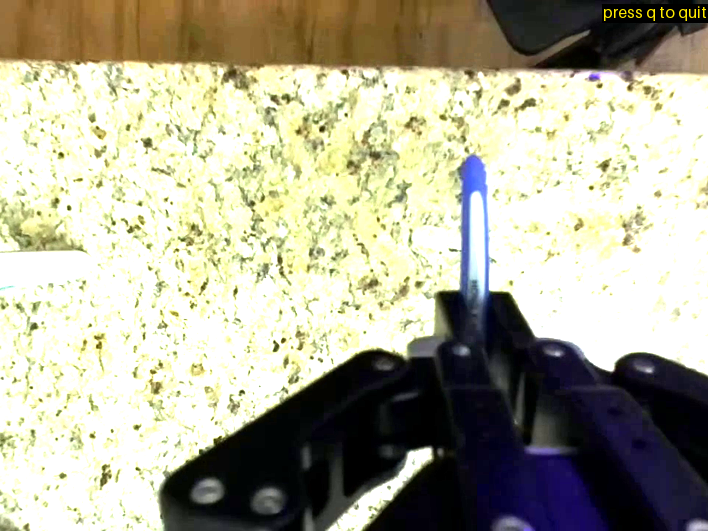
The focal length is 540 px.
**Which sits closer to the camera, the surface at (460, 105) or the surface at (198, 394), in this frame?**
the surface at (460, 105)

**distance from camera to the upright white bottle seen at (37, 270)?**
0.345 meters

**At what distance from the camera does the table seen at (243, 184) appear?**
0.364 meters

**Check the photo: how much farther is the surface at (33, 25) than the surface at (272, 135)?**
1.055 meters

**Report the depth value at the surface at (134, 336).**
0.390 meters

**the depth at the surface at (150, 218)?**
0.381 meters

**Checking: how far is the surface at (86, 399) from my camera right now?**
0.401 meters

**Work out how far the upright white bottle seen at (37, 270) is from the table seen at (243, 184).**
0.136 meters

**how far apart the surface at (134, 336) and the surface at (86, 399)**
0.062 meters

